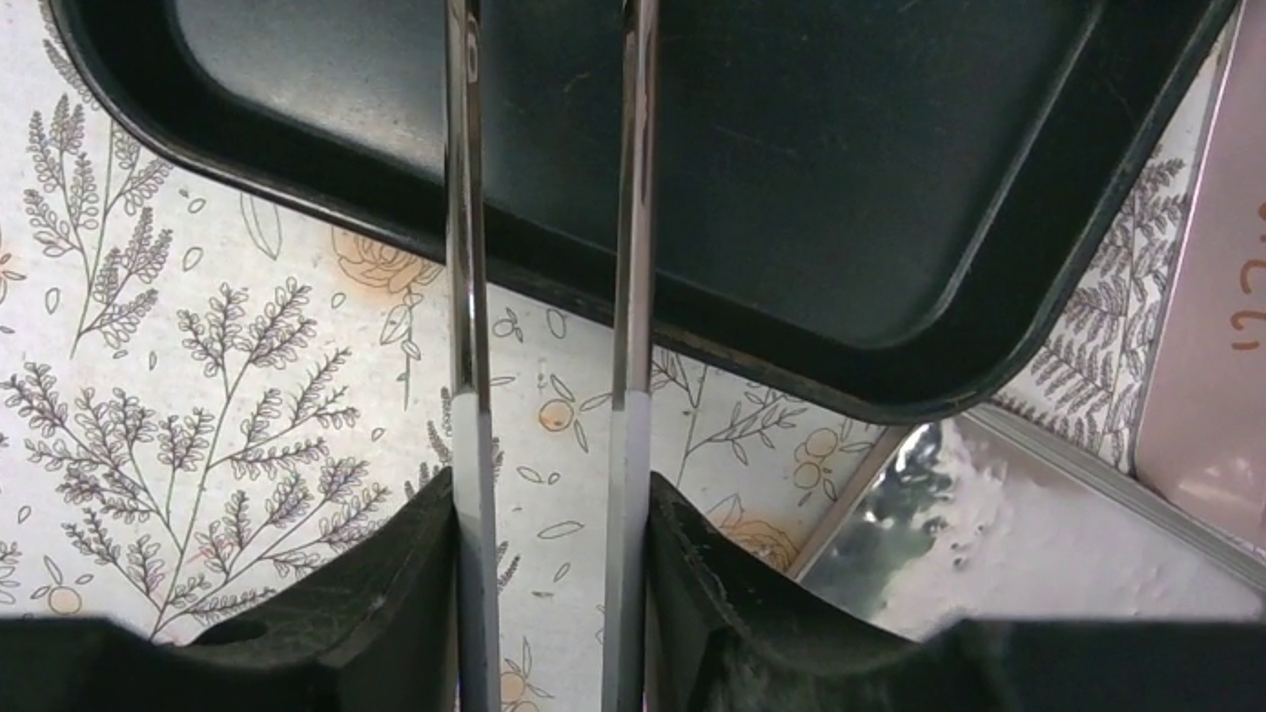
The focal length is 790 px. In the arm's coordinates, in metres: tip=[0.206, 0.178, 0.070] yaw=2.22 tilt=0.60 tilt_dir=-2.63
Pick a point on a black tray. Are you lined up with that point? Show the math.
Black tray: at (920, 91)
Spot straight below the gripper: (531, 389)
Offset right in the image ≈ 0.100 m
Offset up in the image ≈ 0.077 m
Image right, in the arm's axes = (cos(yaw), sin(yaw)) = (cos(2.22), sin(2.22)) = (-0.605, 0.797)
Image up, in the arm's axes = (-sin(yaw), cos(yaw)) = (-0.797, -0.605)
Move = offset right * image right + offset up * image up = 0.100 * (-0.605, 0.797) + 0.077 * (-0.797, -0.605) = (-0.122, 0.033) m
Target = tip + move = (0.206, 0.178) + (-0.122, 0.033) = (0.084, 0.211) m
Distance to move = sqrt((-0.122)^2 + 0.033^2) = 0.126 m
Lined up (within 0.02 m)? 0.126 >= 0.02, so no
